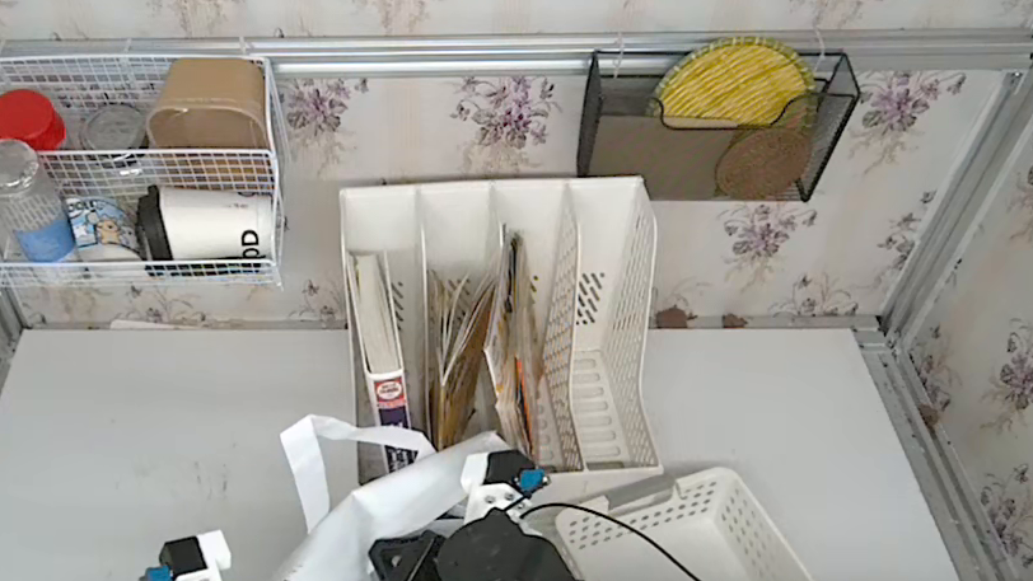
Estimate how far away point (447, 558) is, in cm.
56.1
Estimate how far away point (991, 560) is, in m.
1.064
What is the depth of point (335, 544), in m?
0.728
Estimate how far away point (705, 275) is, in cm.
122.5
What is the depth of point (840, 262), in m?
1.209
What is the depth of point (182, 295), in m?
1.236
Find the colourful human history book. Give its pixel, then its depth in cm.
(513, 317), 92.3 cm
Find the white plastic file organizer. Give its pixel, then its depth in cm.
(523, 308), 90.2 cm
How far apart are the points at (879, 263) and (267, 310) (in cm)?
80.7
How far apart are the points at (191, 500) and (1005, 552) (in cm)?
93.4
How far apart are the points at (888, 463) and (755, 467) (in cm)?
16.4
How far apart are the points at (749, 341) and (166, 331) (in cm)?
78.3
